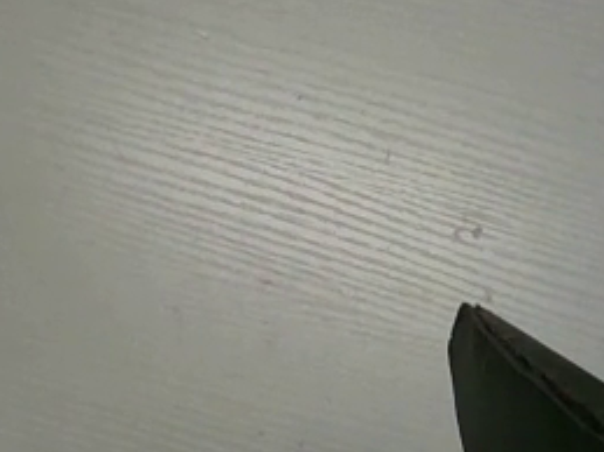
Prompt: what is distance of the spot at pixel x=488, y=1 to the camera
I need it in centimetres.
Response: about 33.1 centimetres

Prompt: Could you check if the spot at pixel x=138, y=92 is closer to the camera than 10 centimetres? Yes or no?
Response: no

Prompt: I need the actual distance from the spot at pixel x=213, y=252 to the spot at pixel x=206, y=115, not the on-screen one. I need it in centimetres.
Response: about 5.1 centimetres

